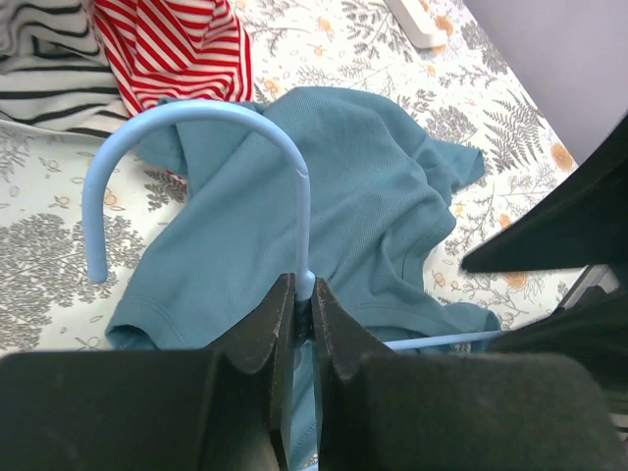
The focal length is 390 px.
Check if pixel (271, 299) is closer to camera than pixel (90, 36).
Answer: yep
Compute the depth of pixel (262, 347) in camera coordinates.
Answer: Approximately 8.0 cm.
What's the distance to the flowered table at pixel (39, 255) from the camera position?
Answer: Somewhere near 25.0 cm.
